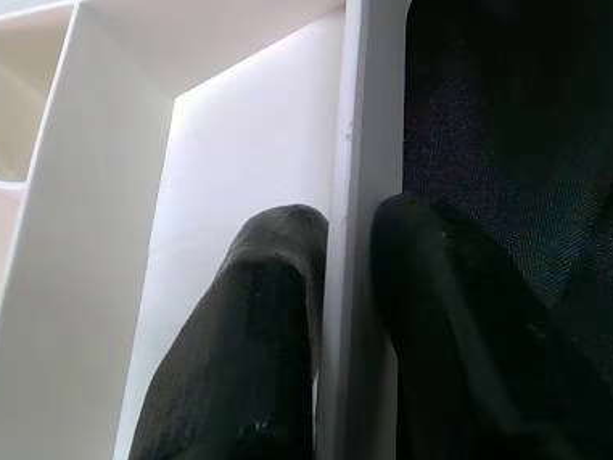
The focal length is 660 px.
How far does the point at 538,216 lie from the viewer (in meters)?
0.11

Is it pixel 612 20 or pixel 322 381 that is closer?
pixel 322 381

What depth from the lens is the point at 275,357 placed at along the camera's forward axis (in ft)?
0.21

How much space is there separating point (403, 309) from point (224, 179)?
72mm

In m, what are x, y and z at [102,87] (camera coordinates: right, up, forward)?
(-0.044, 0.031, 0.140)

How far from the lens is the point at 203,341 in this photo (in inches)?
2.71

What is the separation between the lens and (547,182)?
115 mm

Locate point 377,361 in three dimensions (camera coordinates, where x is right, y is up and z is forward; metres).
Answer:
(0.010, -0.018, 0.091)

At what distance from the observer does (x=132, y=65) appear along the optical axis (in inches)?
5.84

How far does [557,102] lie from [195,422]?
92 millimetres

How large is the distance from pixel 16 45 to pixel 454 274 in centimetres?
11.9

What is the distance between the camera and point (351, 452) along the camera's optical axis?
0.08m

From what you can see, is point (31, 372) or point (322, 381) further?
point (31, 372)

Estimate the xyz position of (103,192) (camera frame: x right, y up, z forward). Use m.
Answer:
(-0.042, 0.008, 0.136)

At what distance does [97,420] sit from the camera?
0.403 ft

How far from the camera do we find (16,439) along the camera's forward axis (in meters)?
0.10

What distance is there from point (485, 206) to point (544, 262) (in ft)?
0.05

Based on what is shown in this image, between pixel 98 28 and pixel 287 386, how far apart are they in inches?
4.11

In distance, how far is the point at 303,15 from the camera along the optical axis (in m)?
0.14

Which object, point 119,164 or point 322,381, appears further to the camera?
point 119,164

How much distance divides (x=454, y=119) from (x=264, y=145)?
0.04m
